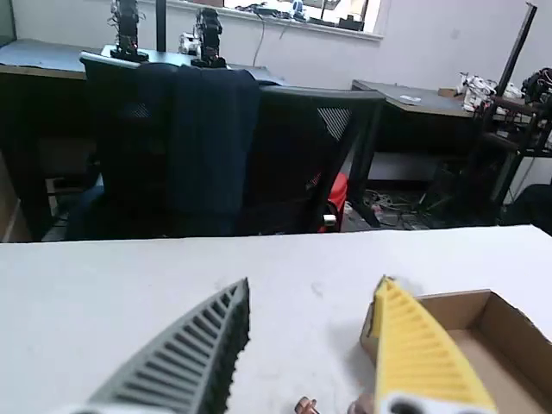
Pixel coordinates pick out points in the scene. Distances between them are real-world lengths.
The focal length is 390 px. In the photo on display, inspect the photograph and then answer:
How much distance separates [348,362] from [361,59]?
1.905 m

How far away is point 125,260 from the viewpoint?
0.468 meters

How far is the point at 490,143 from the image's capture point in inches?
69.29

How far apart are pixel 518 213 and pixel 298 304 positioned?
4.766ft

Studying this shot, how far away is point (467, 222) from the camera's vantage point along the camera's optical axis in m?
1.867

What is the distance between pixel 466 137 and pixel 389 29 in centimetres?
74.6

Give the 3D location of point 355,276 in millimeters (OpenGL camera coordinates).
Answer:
(95, -83, -474)

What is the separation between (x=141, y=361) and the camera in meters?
0.086

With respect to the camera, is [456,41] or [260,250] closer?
[260,250]

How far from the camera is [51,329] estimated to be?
0.369m

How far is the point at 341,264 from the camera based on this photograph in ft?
1.623

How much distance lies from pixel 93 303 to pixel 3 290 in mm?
102

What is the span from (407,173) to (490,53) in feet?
2.554

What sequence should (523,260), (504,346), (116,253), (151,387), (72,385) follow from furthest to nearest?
1. (523,260)
2. (116,253)
3. (504,346)
4. (72,385)
5. (151,387)

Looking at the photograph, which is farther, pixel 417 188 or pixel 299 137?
pixel 417 188

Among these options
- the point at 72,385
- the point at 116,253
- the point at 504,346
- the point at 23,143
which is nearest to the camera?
the point at 72,385

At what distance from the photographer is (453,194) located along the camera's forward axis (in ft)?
6.405

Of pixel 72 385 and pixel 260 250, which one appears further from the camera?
pixel 260 250

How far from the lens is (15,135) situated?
1.156 meters

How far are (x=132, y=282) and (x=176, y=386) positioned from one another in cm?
38.2

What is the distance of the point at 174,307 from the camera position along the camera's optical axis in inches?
15.93

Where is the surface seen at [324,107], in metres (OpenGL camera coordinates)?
(0.075, 0.160, -0.617)

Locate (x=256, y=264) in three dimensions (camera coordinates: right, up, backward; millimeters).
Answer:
(-26, -69, -479)
